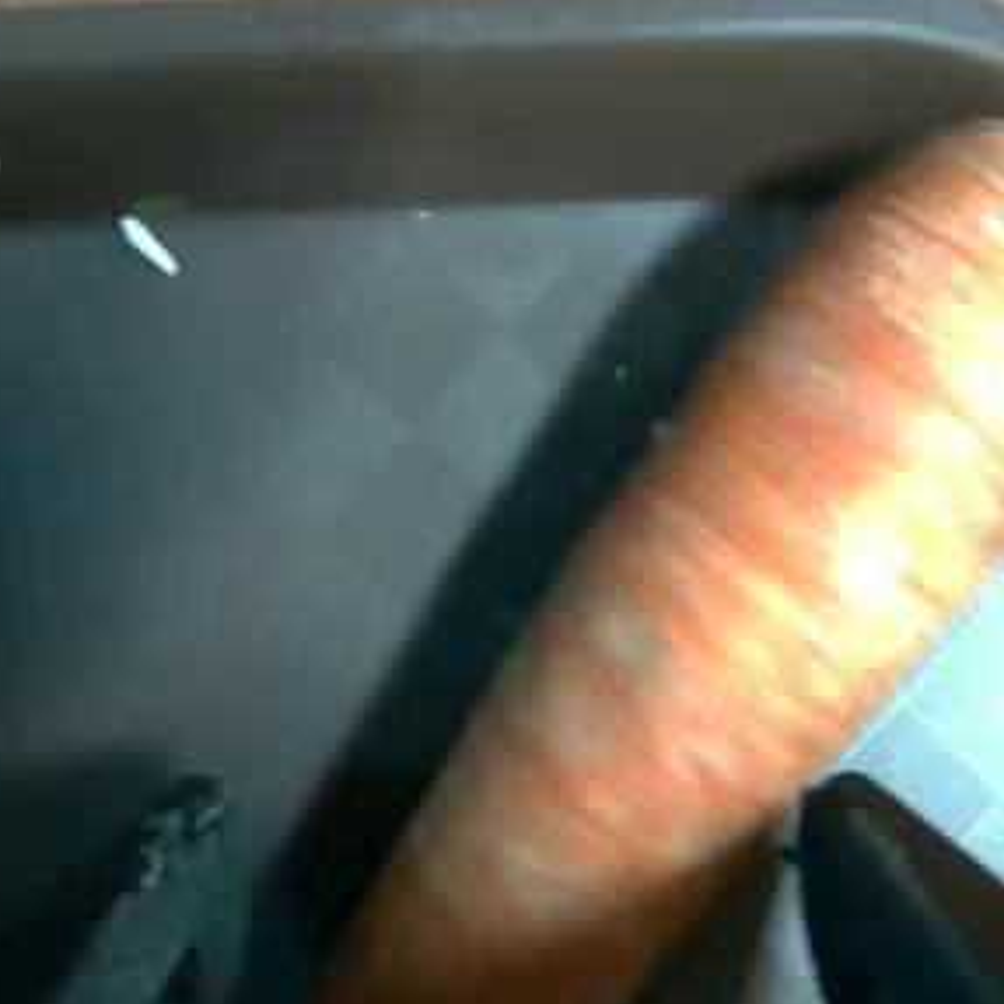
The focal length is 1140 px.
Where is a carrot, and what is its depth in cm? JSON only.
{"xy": [904, 400], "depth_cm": 8.1}
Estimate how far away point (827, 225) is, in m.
0.092
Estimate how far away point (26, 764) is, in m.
0.104
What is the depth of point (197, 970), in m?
0.086
